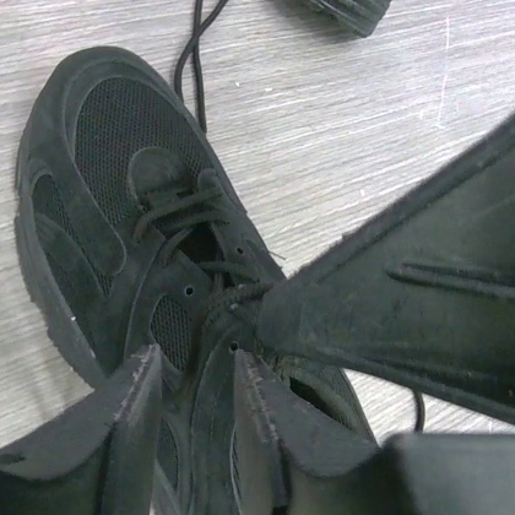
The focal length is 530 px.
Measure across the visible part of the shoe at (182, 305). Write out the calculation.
True span ≈ 10.5 cm
Edge pixels: (75, 367), (270, 256)
Span in the image = √((270 − 75)² + (367 − 256)²) = 224 px
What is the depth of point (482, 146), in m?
0.093
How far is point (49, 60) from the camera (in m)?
0.287
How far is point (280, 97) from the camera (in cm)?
34.1
